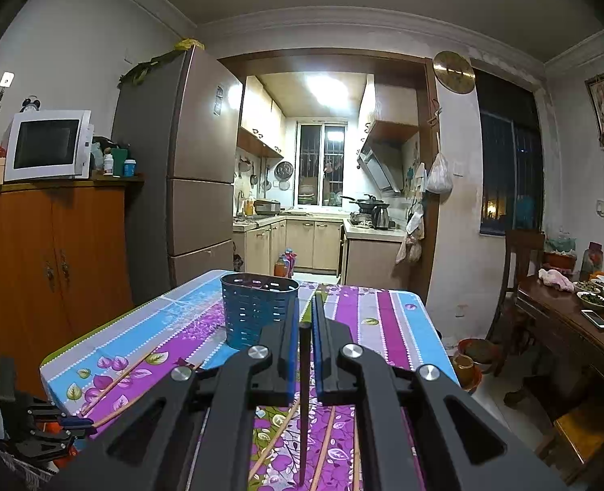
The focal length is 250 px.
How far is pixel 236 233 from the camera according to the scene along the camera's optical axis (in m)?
1.967

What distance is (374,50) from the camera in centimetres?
128.6

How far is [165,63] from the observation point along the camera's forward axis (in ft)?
2.893

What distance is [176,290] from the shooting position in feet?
2.358

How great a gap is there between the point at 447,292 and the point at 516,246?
691 millimetres

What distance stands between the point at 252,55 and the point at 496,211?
2.152 meters

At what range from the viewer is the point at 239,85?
4.325ft

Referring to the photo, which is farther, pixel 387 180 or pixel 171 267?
pixel 387 180

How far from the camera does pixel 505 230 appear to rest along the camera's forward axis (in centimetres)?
142.2

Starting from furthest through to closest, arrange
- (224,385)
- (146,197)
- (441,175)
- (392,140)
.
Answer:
1. (392,140)
2. (441,175)
3. (146,197)
4. (224,385)

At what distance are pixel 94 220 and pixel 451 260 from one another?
2.015m

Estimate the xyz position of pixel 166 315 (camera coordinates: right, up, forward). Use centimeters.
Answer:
(-35.1, -18.2, 55.3)

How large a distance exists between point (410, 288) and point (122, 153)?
6.705 ft

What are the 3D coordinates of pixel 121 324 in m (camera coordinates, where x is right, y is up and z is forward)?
(-0.447, -0.195, 0.470)

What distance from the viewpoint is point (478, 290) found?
1460 millimetres

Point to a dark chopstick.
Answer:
(304,404)

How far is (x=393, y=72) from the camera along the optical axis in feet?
4.853

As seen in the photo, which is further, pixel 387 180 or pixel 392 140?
pixel 387 180
